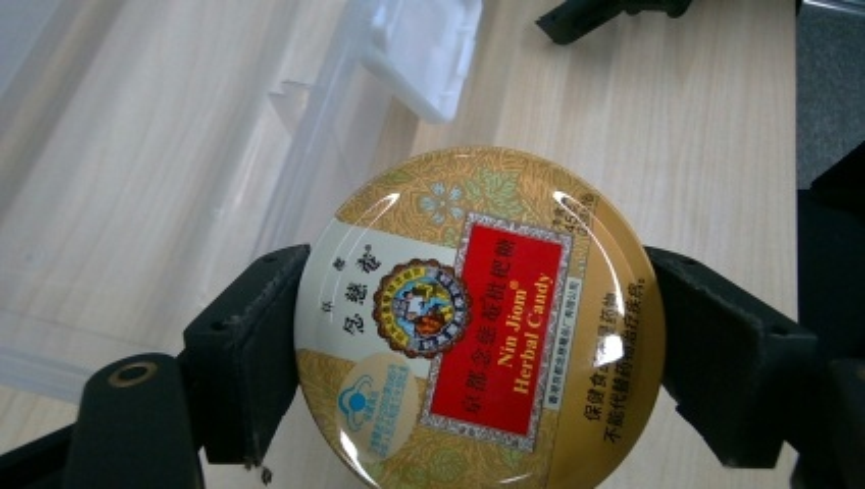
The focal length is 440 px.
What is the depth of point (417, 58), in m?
0.172
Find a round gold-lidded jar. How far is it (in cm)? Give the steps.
Pixel: (478, 320)
Edges: (296, 317), (662, 317)
Apparent size = 662 − 296 = 366 px
Real size ≈ 6.7 cm
Depth = focal length × real size ÷ apparent size = 440 × 6.7 ÷ 366 = 8.1 cm
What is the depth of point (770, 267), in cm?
22.9
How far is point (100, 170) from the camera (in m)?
0.234
